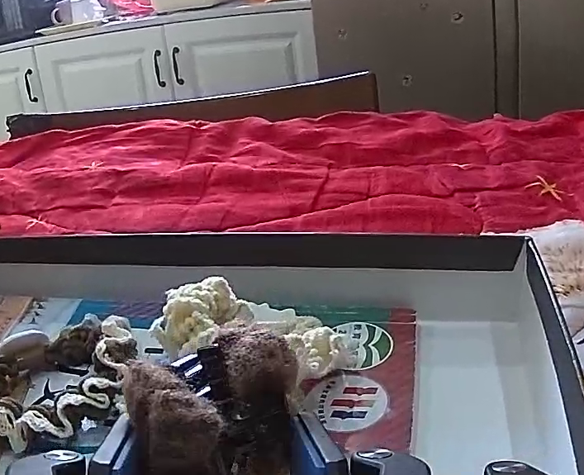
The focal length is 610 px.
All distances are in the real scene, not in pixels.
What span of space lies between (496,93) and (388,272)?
113.9cm

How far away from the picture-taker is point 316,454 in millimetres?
106

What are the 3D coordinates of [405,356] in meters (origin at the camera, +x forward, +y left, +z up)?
(0.229, -0.043, -0.044)

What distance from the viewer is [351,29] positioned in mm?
1266

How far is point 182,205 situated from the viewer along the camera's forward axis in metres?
0.394

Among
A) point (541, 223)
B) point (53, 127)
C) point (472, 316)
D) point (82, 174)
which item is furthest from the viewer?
point (53, 127)

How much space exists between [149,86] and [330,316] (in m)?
1.633

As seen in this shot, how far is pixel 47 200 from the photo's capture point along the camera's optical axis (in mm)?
436

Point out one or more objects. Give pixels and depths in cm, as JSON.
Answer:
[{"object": "brown fuzzy hair clip", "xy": [207, 410], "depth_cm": 12.3}, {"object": "shallow black box", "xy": [565, 369], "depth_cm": 17.5}]

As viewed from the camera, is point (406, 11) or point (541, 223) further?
point (406, 11)

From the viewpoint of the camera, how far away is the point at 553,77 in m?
1.226

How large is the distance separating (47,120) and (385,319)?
590mm

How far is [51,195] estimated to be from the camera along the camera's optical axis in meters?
0.443

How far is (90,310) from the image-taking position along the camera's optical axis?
27.5cm

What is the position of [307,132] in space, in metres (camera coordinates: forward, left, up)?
(0.490, -0.013, 0.084)

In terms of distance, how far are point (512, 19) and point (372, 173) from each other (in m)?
0.971

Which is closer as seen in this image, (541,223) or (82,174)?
(541,223)

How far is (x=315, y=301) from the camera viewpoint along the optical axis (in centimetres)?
26.2
